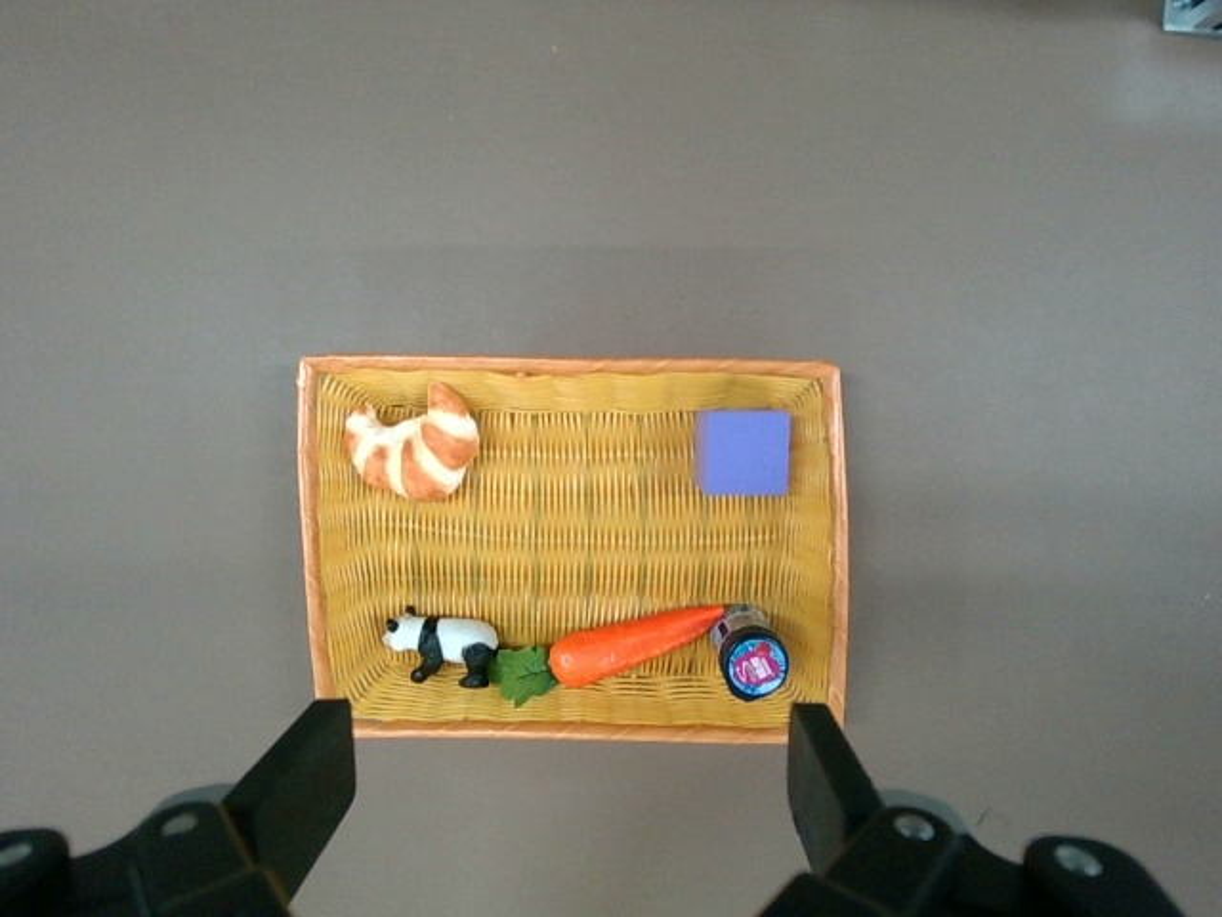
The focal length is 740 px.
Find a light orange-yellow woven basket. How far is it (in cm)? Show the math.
Position in the image: (579, 524)
Edge pixels: (305, 546), (847, 552)
Size in the image = √((847 - 305)² + (552 - 546)²) = 542 px
True size ≈ 39.8 cm
Depth = focal length × true size / size in the image = 740 × 39.8 / 542 = 54.3 cm
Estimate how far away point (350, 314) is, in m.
0.597
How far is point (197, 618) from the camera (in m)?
0.612
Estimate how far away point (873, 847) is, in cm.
10.1
